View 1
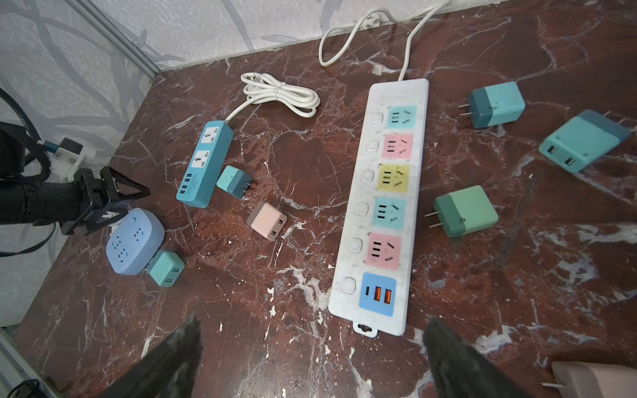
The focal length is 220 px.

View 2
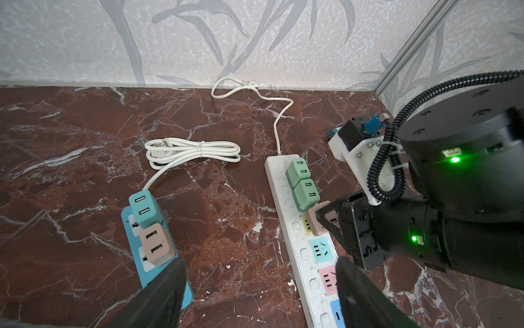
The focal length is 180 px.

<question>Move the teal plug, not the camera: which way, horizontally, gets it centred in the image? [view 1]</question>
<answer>Left</answer>
